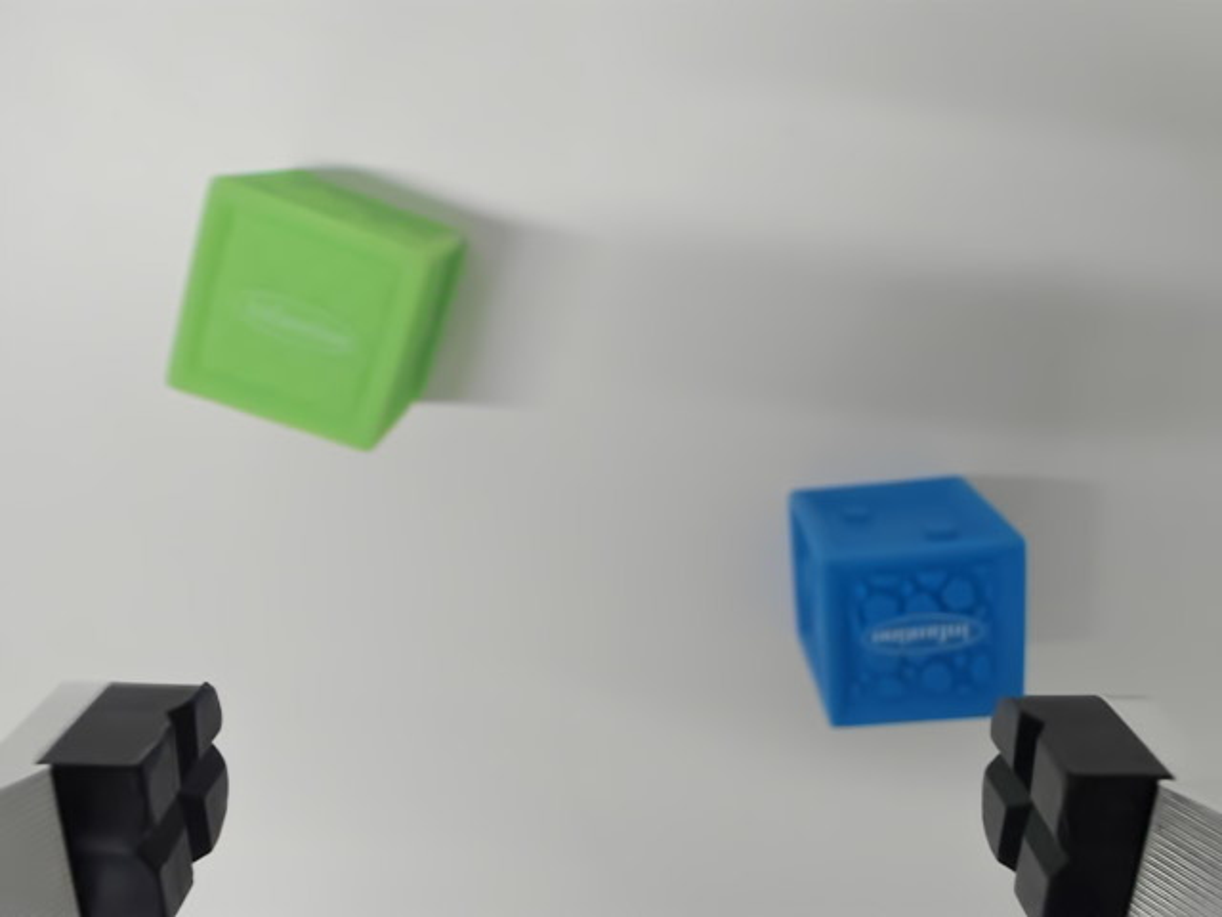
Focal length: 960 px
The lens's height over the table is 0.29 m.
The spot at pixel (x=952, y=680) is 0.05 m above the table.
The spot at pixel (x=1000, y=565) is 0.05 m above the table.
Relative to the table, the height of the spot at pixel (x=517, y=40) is 0.00 m.
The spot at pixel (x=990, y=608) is 0.05 m above the table.
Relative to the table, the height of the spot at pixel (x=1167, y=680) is 0.00 m.
